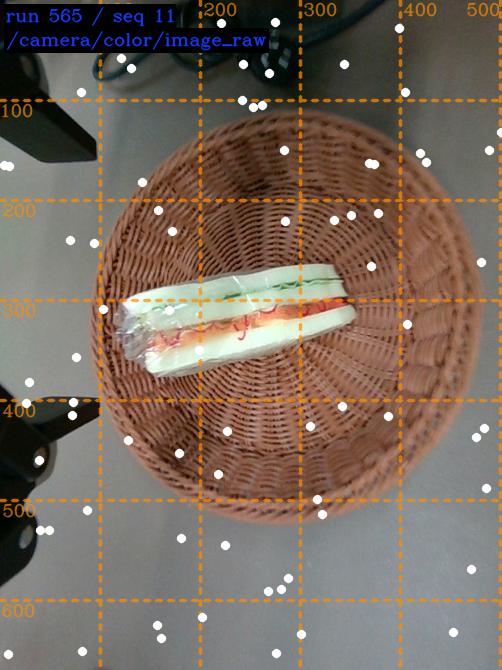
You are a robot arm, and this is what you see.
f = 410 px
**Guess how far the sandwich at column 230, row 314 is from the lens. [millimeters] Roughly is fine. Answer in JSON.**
{"estimate_mm": 252}

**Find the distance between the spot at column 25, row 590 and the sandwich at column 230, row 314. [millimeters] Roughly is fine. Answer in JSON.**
{"estimate_mm": 404}

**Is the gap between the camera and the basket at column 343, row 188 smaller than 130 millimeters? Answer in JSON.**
{"estimate": false}

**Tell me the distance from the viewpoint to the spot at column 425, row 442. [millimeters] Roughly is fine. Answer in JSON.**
{"estimate_mm": 246}

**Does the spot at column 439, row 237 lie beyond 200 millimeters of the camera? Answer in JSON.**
{"estimate": true}

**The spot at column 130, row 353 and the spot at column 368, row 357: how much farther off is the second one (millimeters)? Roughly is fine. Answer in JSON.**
{"estimate_mm": 57}

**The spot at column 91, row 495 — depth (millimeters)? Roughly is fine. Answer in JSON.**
{"estimate_mm": 405}

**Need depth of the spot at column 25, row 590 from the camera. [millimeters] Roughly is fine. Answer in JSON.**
{"estimate_mm": 430}

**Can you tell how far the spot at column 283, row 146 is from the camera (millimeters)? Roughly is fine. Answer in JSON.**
{"estimate_mm": 303}

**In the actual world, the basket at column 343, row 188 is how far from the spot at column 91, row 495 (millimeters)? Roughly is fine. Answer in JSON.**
{"estimate_mm": 368}

